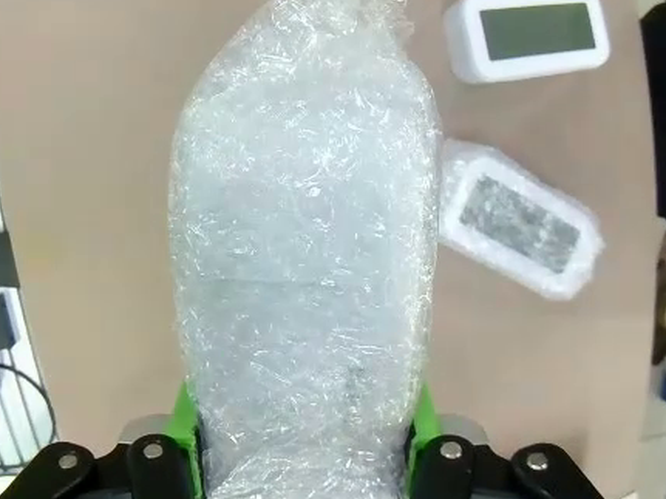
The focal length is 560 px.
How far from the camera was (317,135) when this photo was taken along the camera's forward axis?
0.311 feet

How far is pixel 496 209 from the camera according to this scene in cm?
41.8

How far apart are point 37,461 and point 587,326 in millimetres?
524

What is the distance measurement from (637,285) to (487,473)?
0.501m

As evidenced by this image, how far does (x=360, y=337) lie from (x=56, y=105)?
378 mm

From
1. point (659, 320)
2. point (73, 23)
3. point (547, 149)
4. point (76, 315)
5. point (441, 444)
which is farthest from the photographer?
point (659, 320)

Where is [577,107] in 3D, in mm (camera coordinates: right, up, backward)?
(225, 126, -470)

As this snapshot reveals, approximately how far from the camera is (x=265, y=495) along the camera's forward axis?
0.404 feet

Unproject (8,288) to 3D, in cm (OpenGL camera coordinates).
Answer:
(-34.3, -4.5, -52.9)

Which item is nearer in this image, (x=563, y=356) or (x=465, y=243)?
(x=465, y=243)

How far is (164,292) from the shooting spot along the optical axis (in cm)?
43.4

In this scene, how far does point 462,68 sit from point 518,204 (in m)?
0.114

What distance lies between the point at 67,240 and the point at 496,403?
0.412 meters

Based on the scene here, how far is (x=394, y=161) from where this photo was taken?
3.79 inches

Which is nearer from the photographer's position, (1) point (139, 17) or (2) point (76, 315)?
(1) point (139, 17)

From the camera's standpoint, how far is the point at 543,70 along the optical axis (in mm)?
411

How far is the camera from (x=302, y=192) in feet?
0.322

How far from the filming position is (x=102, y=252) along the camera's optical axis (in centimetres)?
41.9

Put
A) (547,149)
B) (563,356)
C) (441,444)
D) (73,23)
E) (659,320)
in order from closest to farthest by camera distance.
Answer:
(441,444)
(73,23)
(547,149)
(563,356)
(659,320)

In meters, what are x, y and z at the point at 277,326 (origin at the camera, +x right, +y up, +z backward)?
(-0.011, -0.015, -0.109)

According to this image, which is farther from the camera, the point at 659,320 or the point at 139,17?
the point at 659,320

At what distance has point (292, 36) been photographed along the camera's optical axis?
10.5cm

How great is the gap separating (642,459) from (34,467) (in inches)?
82.33
